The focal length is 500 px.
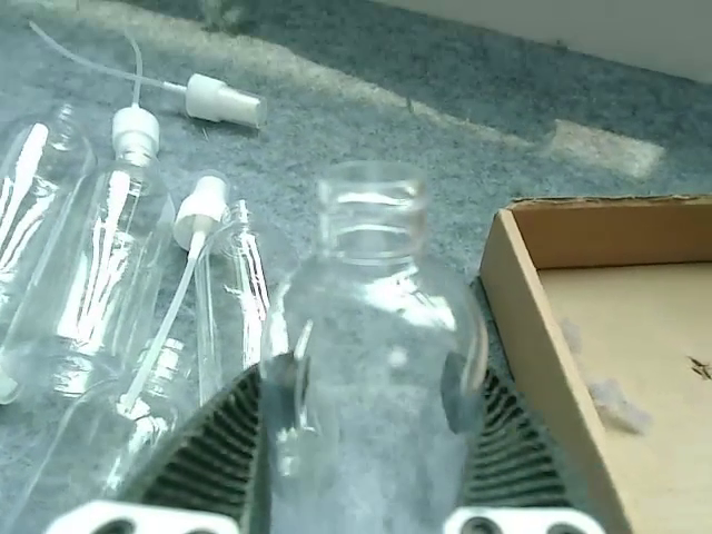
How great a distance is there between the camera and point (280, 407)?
109 mm

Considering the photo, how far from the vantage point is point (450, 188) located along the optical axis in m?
0.27

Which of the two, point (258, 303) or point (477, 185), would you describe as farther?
point (477, 185)

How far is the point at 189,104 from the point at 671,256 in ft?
0.86

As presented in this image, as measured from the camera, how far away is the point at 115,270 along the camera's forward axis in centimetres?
21.9

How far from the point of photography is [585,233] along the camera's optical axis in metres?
0.22

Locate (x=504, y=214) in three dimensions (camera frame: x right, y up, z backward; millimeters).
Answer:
(54, 22, -202)

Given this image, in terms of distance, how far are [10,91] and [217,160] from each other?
0.14 m

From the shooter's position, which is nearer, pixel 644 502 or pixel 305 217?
pixel 644 502

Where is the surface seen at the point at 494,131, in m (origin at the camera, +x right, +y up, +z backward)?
(0.077, 0.083, -0.308)

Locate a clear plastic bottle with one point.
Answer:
(373, 323)

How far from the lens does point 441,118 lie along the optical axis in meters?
0.31

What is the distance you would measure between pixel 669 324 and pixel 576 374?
0.315 ft

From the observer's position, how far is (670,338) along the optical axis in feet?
0.72

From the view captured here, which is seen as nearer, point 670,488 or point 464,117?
point 670,488

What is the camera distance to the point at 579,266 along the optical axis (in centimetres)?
23.8

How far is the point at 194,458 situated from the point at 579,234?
0.619ft

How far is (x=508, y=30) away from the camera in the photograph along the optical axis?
385 mm
